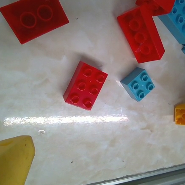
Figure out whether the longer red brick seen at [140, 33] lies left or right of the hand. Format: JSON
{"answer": "right"}
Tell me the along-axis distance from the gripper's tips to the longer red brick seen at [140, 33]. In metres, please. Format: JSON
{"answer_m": 0.128}
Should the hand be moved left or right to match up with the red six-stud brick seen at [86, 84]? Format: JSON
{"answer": "left"}
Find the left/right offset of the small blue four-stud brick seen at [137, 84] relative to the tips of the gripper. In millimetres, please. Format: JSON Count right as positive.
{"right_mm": 29}
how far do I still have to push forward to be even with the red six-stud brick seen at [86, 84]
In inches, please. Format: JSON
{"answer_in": 3.7}
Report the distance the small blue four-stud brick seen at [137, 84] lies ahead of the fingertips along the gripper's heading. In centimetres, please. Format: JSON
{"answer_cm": 11.8}
